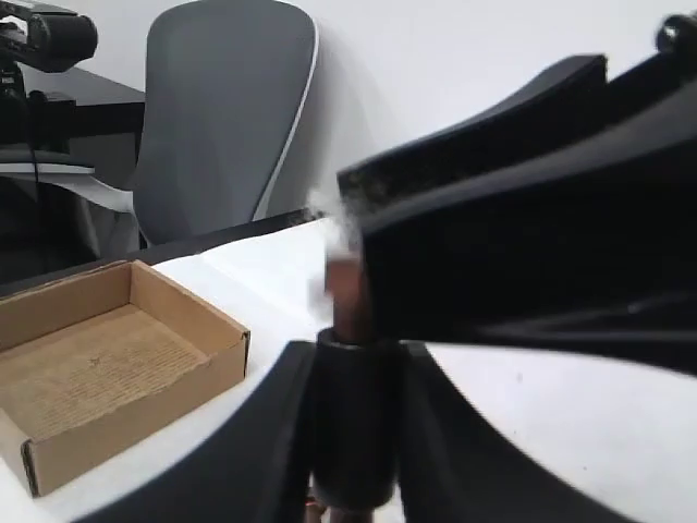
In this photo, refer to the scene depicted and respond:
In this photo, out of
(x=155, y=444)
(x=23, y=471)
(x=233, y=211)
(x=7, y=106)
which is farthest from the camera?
(x=7, y=106)

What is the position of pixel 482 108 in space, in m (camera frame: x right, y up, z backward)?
(0.181, 0.176, -0.731)

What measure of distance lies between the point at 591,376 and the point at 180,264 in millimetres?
394

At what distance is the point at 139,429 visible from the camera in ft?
1.094

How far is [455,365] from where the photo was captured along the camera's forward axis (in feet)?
1.420

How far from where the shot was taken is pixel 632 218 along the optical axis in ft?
0.278

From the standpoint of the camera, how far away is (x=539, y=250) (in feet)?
0.284

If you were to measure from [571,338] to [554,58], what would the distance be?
0.642 m

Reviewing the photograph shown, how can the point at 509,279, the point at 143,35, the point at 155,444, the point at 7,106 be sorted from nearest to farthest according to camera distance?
1. the point at 509,279
2. the point at 155,444
3. the point at 7,106
4. the point at 143,35

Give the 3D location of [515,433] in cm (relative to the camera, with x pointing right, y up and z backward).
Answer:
(11.4, -13.3, -37.1)

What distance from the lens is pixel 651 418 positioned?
1.296 ft

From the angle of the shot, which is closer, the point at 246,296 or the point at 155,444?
the point at 155,444

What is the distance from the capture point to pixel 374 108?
2.820 feet

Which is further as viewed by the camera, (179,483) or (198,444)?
(198,444)

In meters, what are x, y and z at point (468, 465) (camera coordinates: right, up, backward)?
(0.016, -0.030, -0.072)

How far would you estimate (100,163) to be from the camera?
4.049 feet

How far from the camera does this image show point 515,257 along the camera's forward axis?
0.087m

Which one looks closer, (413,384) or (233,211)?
(413,384)

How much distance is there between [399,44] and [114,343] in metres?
0.584

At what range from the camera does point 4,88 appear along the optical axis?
3.492 ft

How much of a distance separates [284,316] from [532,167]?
41.3 cm

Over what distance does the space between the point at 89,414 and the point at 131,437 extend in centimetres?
4.3

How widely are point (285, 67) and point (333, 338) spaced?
856 mm
